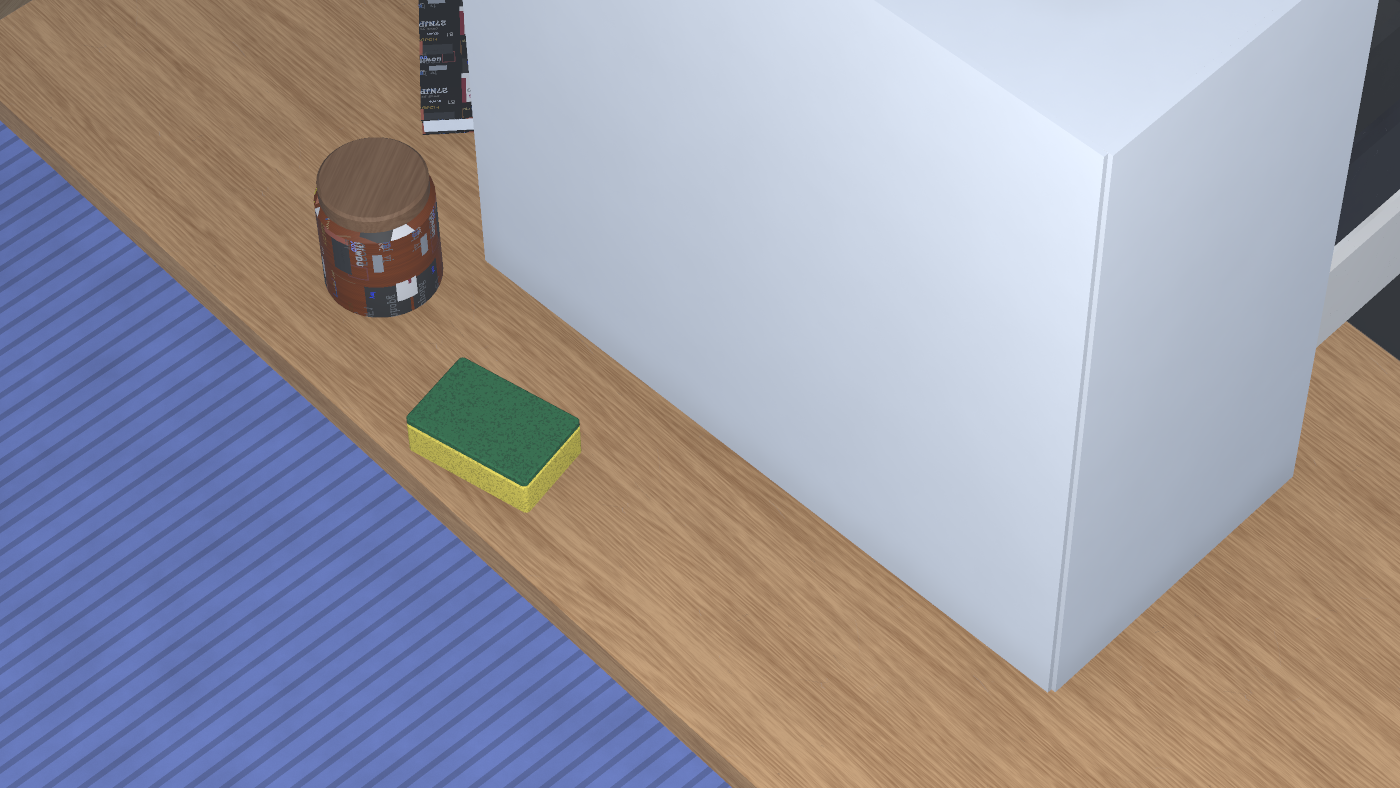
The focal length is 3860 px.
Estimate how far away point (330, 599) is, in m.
3.263
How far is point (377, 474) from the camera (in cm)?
334.4
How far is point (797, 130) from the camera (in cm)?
223.6
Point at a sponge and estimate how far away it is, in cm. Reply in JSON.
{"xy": [494, 434], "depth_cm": 250.6}
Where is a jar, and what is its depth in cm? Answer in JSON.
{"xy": [378, 227], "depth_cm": 253.8}
